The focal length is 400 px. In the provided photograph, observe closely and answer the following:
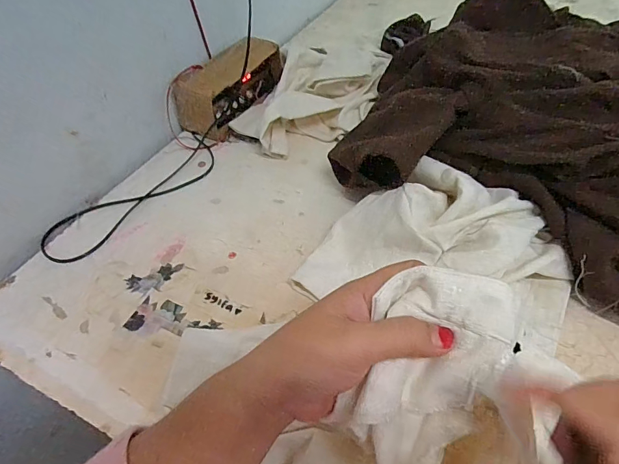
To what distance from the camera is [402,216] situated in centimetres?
38.9

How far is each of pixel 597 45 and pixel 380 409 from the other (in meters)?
0.482

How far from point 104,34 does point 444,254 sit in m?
0.462

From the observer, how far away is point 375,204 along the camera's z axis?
43.3cm

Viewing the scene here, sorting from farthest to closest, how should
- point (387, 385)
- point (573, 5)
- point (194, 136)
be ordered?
1. point (573, 5)
2. point (194, 136)
3. point (387, 385)

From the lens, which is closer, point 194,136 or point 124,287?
point 124,287

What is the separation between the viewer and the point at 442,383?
0.667 feet

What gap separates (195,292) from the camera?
43.3 cm

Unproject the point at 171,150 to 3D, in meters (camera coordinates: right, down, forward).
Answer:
(-0.201, -0.119, 0.586)

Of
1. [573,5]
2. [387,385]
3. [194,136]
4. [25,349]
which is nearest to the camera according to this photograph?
[387,385]

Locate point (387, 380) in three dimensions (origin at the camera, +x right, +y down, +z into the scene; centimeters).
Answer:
(4.1, 7.8, 21.1)

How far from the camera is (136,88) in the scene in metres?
0.537

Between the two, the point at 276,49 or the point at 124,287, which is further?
the point at 276,49

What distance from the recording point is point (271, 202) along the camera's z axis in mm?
514

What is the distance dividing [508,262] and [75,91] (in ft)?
1.658

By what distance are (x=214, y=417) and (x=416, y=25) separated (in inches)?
26.97

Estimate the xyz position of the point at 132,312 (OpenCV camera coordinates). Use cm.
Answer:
(-18.4, 8.4, 41.7)

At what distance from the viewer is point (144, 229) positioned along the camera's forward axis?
49.1cm

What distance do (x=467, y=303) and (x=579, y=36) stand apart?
435mm

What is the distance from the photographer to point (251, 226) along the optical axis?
48.8cm

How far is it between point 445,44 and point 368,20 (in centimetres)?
40.9

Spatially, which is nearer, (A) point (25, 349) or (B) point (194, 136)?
(A) point (25, 349)

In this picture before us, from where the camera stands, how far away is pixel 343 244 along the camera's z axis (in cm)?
43.6
